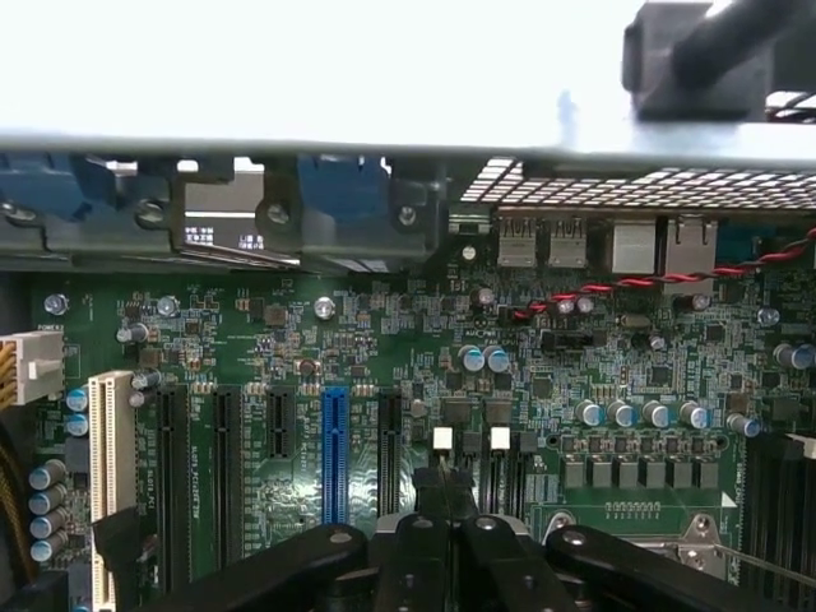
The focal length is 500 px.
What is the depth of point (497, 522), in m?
0.105
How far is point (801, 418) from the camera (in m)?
0.197
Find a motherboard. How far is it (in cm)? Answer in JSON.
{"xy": [273, 407], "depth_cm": 18.4}
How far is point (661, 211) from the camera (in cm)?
15.5
